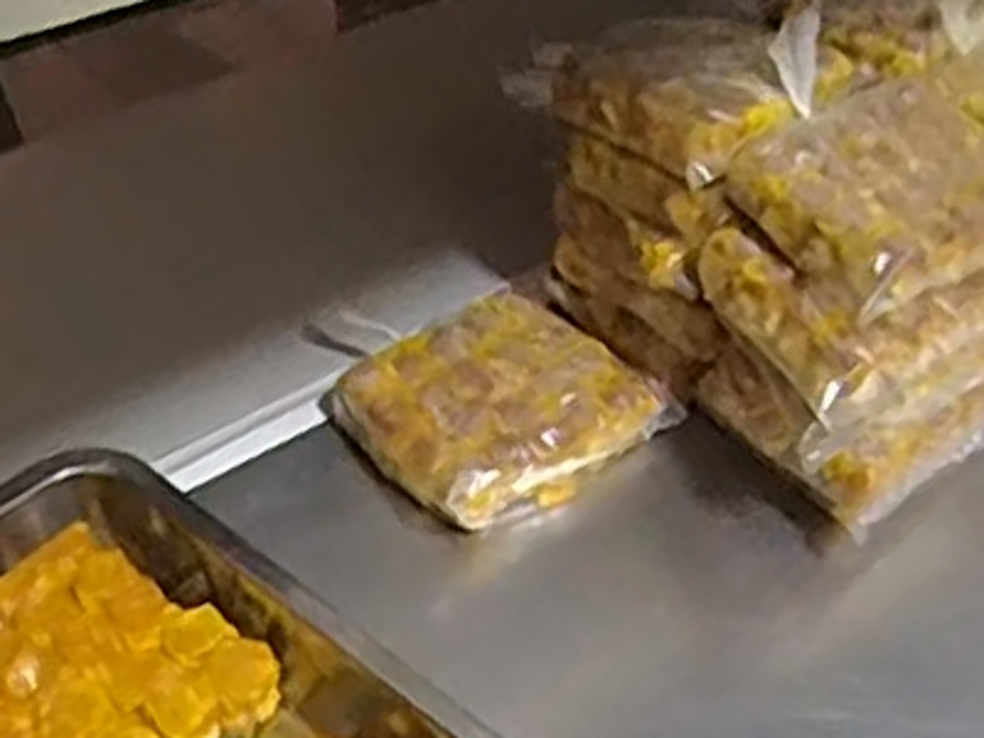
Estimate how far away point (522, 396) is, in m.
0.771
